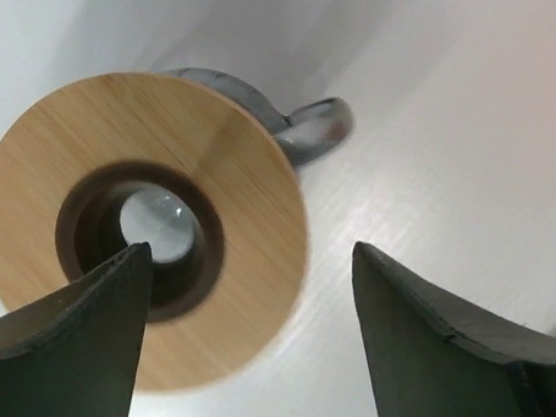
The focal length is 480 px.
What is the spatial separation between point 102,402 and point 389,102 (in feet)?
0.675

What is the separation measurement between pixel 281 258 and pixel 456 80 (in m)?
0.150

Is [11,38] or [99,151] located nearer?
[99,151]

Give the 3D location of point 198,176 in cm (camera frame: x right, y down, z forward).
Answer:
(-2.7, -1.1, 15.8)

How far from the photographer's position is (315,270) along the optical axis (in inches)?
11.07

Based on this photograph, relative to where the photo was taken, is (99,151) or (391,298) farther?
(99,151)

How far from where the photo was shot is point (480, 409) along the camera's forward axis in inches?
2.60

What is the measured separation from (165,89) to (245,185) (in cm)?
4.0

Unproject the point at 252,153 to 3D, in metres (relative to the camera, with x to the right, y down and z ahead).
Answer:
(-0.008, -0.018, 0.155)

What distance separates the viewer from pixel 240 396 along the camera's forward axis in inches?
12.08

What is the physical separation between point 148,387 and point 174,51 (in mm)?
165

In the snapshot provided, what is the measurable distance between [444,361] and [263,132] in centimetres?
9.5

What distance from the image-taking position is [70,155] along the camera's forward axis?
0.514 feet

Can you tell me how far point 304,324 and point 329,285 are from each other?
2.9 cm

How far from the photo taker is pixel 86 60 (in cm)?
25.0

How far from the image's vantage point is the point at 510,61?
0.810 feet

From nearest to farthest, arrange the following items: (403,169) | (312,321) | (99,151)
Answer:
(99,151) < (403,169) < (312,321)

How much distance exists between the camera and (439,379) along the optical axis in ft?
0.264

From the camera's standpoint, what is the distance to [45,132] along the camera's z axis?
0.155m

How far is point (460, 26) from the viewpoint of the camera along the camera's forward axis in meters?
0.242

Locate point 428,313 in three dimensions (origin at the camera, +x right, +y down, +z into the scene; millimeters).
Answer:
(27, 19, 89)

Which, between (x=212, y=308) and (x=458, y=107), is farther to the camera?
(x=458, y=107)

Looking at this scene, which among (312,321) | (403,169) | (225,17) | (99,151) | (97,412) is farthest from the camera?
(312,321)
